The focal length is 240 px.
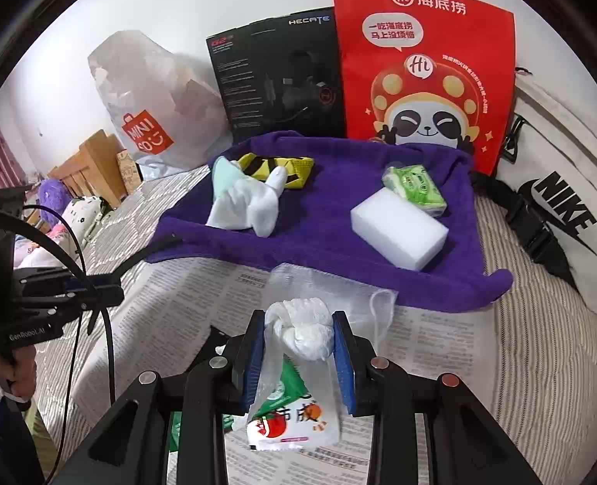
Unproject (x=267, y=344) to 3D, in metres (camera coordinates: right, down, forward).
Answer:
(-0.015, 0.049, 0.108)

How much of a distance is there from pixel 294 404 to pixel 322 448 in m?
0.039

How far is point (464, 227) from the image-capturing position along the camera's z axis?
18.8 centimetres

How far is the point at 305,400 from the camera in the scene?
0.453ft

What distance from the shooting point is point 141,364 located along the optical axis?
6.65 inches

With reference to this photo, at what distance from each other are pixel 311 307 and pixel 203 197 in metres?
0.237

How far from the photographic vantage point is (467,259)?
6.48 inches

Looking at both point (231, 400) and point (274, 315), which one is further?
point (274, 315)

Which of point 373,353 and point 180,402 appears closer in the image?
point 180,402

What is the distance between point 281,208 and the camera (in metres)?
0.277

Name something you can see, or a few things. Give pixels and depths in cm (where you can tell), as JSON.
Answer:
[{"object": "knotted clear plastic bag", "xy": [305, 326]}, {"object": "yellow-black pouch", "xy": [290, 166]}, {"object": "white Nike bag", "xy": [556, 210]}, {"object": "white snack packet", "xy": [294, 423], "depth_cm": 12.7}, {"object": "white glove", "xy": [255, 207], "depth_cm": 23.6}, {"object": "green tissue pack", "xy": [414, 185], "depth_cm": 23.4}]

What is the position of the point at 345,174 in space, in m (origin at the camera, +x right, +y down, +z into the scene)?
(0.063, -0.090, 0.304)

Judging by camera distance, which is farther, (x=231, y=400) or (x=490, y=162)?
(x=490, y=162)

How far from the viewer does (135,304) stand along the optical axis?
0.220 m

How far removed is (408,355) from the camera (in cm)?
15.0

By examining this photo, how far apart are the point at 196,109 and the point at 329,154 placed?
0.801 feet

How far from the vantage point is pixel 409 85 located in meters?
0.225

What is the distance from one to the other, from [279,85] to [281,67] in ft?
0.105
